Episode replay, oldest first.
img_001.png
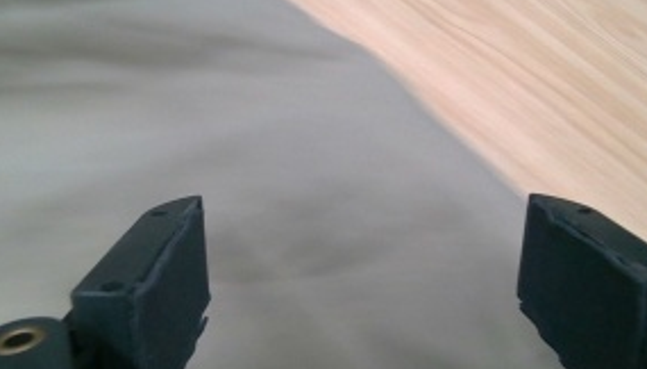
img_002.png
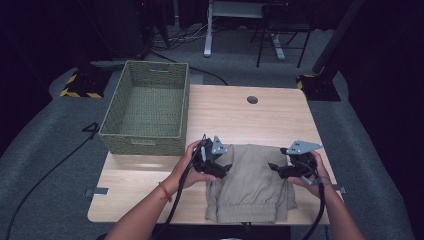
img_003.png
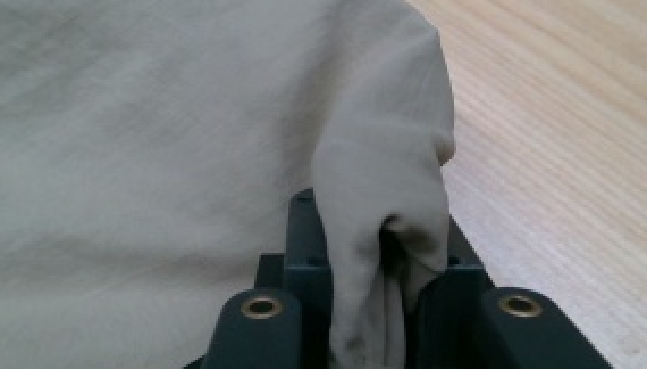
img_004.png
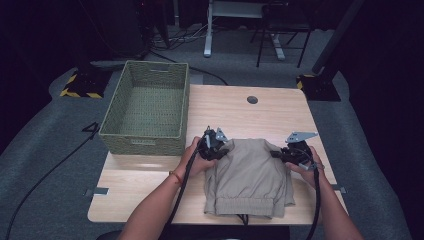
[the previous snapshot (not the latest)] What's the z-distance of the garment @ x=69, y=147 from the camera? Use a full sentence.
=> The z-distance from the camera to the garment @ x=69, y=147 is 138 mm.
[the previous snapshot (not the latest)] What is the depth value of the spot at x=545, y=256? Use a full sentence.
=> From the look of it, the spot at x=545, y=256 is 140 mm from the camera.
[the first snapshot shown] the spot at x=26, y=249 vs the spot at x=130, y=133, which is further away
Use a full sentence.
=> As for the spot at x=26, y=249 and the spot at x=130, y=133, the farther away is the spot at x=130, y=133.
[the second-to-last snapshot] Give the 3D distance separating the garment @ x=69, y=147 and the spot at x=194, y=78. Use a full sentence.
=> A straight line from the garment @ x=69, y=147 to the spot at x=194, y=78 would be 40 mm long.
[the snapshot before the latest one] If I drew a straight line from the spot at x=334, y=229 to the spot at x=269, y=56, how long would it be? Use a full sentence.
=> A straight line from the spot at x=334, y=229 to the spot at x=269, y=56 would be 77 mm long.
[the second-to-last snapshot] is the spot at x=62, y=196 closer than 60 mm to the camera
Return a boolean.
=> false
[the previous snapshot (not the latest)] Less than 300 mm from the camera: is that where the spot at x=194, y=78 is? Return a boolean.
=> true
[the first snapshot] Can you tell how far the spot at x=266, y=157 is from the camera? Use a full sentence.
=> From the lens, the spot at x=266, y=157 is about 200 mm away.
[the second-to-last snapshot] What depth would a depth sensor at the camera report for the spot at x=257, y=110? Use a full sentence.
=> The camera sees the spot at x=257, y=110 at a depth of 132 mm.
